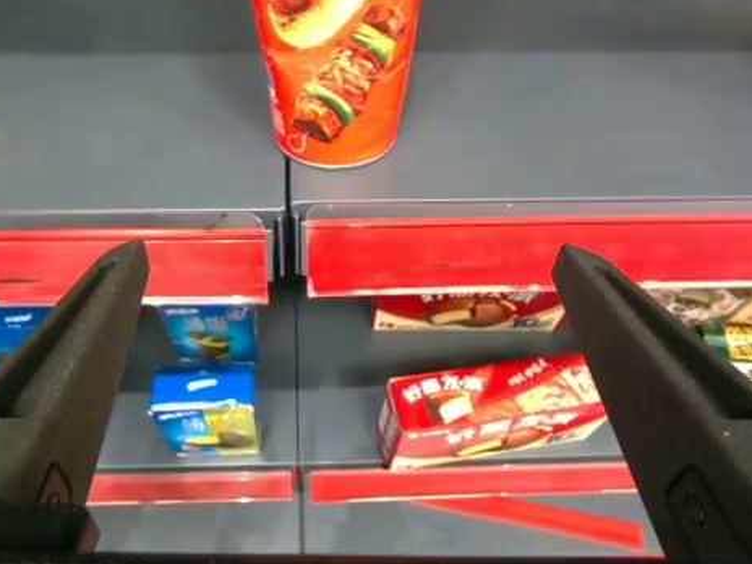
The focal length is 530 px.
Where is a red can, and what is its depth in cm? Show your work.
Pixel: (336, 65)
Endpoints: (269, 76), (409, 76)
Span in pixels = 409 − 269 = 140 px
Actual span ≈ 6.9 cm
Depth = focal length × actual span / span in pixels = 530 × 6.9 / 140 = 26.1 cm
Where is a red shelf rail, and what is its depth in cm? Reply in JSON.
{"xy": [498, 253], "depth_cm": 27.0}
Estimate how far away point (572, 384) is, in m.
0.51
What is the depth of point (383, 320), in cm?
64.4
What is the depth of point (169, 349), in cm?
61.1
